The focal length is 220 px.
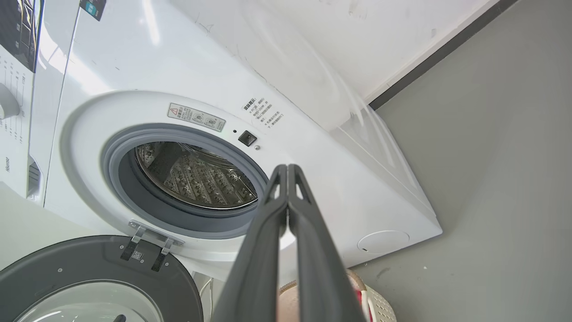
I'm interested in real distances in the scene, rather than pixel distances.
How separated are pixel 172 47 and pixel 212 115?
100 millimetres

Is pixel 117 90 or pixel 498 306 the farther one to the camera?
pixel 498 306

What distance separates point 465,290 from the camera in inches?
15.87

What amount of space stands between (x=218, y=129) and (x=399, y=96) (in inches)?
31.15

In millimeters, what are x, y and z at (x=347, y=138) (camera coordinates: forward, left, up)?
(367, -105, 31)

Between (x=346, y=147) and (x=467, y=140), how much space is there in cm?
44.2

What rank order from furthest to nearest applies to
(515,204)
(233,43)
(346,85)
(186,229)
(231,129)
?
(346,85) > (186,229) > (515,204) > (231,129) > (233,43)

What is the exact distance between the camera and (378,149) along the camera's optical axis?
0.486 metres

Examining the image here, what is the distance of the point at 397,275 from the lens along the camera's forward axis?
516mm

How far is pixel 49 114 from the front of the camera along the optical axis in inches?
12.59

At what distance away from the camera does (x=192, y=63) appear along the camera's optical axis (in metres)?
0.255

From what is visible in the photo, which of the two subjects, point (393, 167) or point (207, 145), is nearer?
point (207, 145)

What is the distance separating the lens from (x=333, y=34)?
75.6cm

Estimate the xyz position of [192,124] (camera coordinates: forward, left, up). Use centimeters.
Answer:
(33.4, 13.9, 5.0)

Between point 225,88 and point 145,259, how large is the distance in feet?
1.583

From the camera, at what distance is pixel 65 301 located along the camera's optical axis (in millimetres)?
407

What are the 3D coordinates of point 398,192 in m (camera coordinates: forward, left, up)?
(0.395, -0.205, -0.063)

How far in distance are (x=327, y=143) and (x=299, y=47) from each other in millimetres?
323

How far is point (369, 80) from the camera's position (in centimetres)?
85.2

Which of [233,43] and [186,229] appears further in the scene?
[186,229]

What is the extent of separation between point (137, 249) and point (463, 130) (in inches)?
34.61

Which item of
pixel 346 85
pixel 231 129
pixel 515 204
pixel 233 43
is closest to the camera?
pixel 233 43

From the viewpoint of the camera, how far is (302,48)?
21.59 inches
